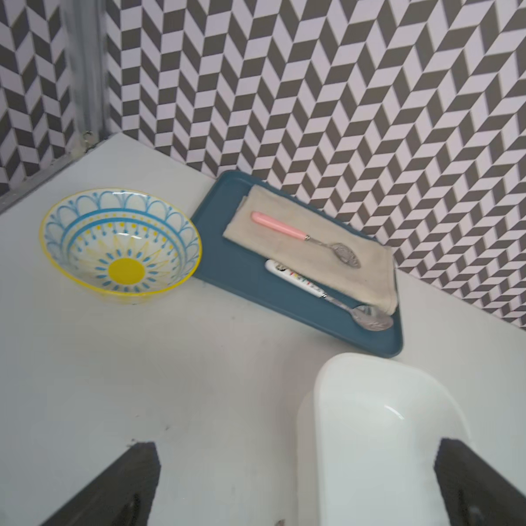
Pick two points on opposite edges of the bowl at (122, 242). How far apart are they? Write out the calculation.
Real span ≈ 14.6 cm
Edges: (45, 215), (195, 270)
Span in pixels = √((195 - 45)² + (270 - 215)²) = 160 px
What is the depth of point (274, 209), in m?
0.441
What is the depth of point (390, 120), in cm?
39.7
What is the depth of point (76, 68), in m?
0.391
